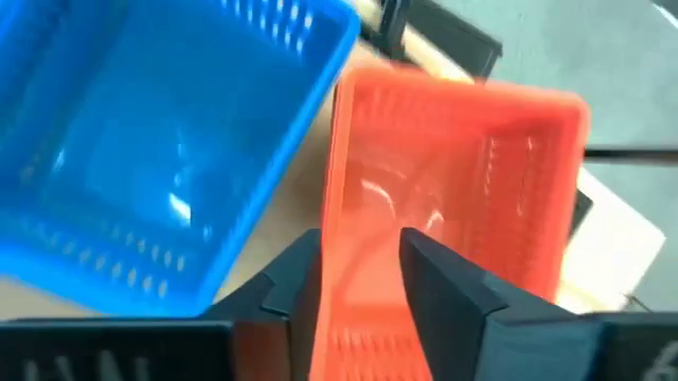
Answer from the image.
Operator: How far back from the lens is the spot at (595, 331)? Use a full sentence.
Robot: In this image, the depth of the spot at (595, 331) is roughly 3.9cm.
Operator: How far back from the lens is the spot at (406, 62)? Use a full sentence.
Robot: In this image, the depth of the spot at (406, 62) is roughly 24.5cm.
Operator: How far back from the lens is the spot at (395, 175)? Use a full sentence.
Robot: In this image, the depth of the spot at (395, 175) is roughly 22.7cm.
